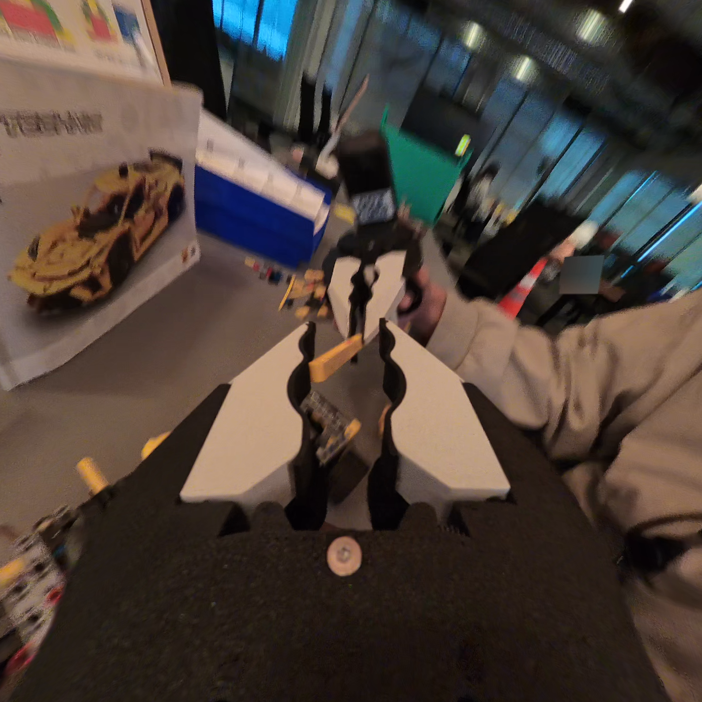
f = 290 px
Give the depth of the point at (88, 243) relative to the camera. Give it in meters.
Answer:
0.227 m.
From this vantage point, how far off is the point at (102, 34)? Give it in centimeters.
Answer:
25.2 cm.
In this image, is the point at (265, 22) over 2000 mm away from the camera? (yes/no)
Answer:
Yes.
